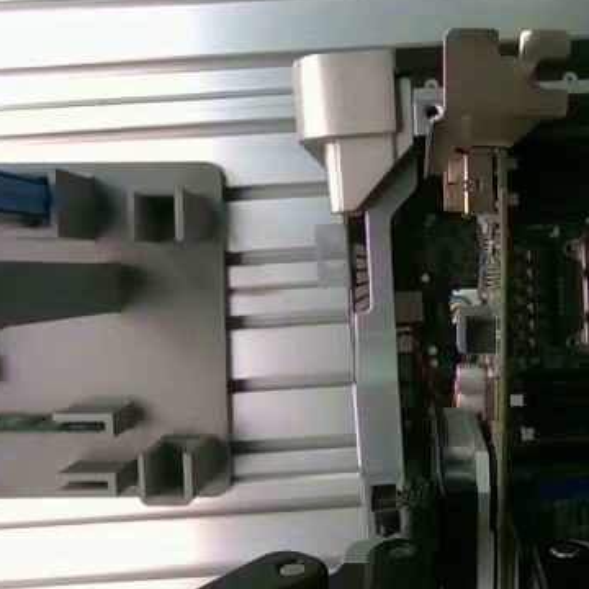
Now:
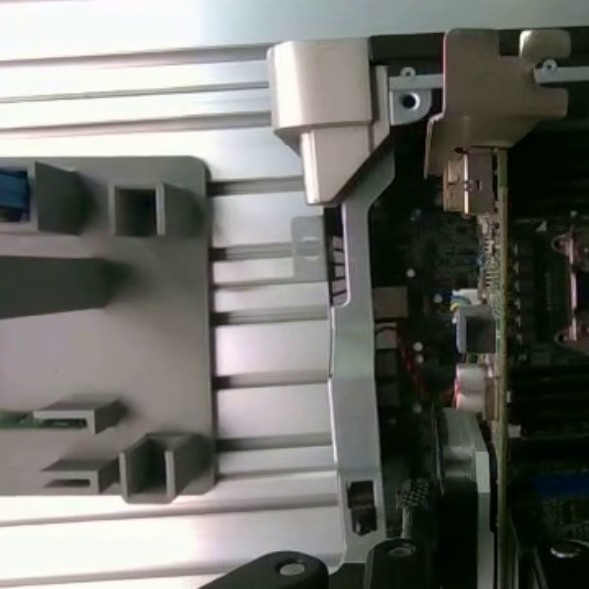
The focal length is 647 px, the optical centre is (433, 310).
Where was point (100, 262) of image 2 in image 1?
[117, 267]
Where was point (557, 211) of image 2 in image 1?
[569, 217]
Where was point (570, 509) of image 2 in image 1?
[581, 511]
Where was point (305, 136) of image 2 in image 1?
[329, 146]
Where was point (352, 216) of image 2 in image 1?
[375, 224]
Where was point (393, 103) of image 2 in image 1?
[417, 114]
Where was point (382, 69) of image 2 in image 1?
[405, 81]
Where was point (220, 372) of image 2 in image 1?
[235, 375]
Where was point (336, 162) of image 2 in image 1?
[360, 172]
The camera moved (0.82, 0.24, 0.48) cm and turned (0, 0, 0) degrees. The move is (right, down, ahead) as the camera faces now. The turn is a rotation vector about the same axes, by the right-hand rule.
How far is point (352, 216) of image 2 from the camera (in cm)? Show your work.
Same point in image 1: (375, 224)
Lens distortion: small
Without the rotation = (375, 224) rotated by (0, 0, 0) degrees = (375, 224)
Shift in x = 375 - 352 = 23 px
Pixels from centre = 375 - 433 = -58 px
Depth = (focal length × move right - pixels from centre × move ahead) / shift = (647 × 0.82 - (-58) × 0.48) / 23 = (530.54 - (-27.84)) / 23 = 558.38 / 23 = 24.3 cm
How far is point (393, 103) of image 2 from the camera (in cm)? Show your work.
Same point in image 1: (417, 114)
Lens distortion: small
Without the rotation = (417, 114) rotated by (0, 0, 0) degrees = (417, 114)
Shift in x = 417 - 393 = 24 px
Pixels from centre = 417 - 433 = -16 px
Depth = (focal length × move right - pixels from centre × move ahead) / shift = (647 × 0.82 - (-16) × 0.48) / 24 = (530.54 - (-7.68)) / 24 = 538.22 / 24 = 22.4 cm
